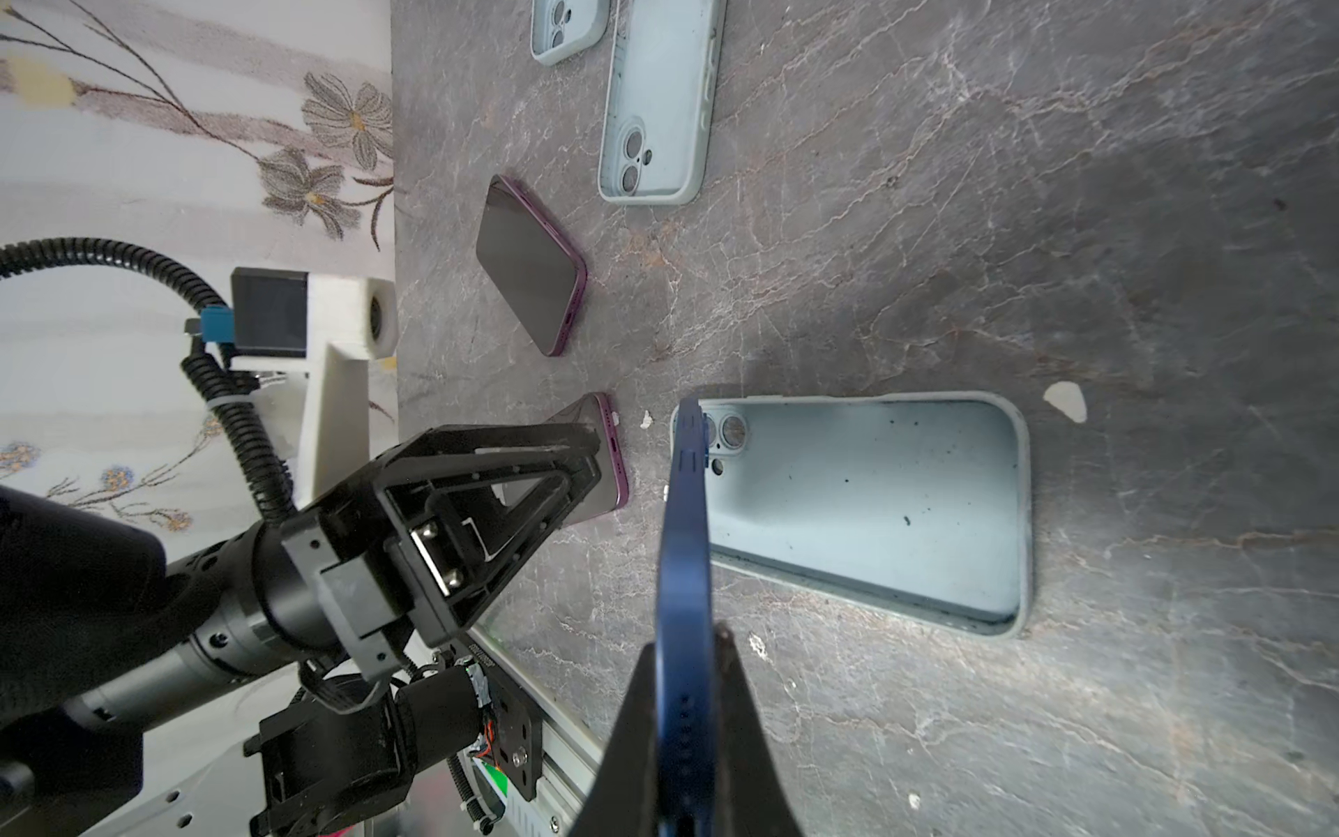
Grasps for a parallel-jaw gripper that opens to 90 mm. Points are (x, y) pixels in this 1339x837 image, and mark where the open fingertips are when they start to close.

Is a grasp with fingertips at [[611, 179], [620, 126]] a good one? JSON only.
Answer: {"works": false, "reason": "too_narrow"}

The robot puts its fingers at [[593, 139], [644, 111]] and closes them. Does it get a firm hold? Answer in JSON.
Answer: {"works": true}

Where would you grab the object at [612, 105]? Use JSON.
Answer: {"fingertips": [[596, 141], [638, 128]]}

